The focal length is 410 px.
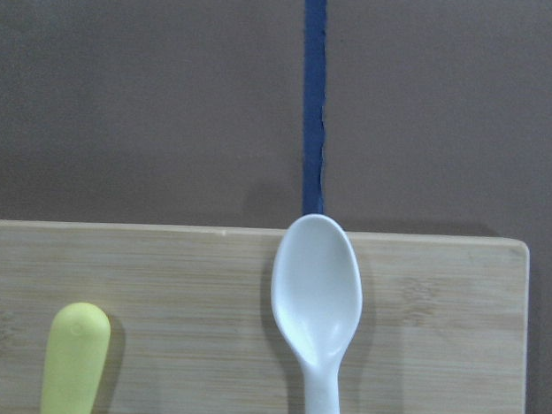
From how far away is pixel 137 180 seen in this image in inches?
7.20

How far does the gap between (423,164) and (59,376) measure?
16.7 centimetres

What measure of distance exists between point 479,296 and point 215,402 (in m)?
0.110

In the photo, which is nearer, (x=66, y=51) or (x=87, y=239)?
(x=87, y=239)

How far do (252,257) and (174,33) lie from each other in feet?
0.347

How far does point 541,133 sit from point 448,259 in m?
0.075

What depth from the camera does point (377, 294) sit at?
0.158 meters

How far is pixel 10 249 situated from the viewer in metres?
0.168

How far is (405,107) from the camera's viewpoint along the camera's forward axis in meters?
0.179

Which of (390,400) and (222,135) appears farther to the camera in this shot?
(222,135)

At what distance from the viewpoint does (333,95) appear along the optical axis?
0.180 metres

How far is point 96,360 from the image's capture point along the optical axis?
15.3cm

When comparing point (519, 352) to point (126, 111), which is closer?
point (519, 352)

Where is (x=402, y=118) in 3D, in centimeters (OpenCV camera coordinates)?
(5.5, -3.9, 17.9)

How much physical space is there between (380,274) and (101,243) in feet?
0.362

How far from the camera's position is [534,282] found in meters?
0.176

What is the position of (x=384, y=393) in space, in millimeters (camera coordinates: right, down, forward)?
(42, 72, 158)

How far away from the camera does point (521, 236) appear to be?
17.7 cm

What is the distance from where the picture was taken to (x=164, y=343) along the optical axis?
0.530 feet

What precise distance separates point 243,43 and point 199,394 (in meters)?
0.148

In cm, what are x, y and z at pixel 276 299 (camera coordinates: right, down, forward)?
(0.0, 3.4, 14.9)
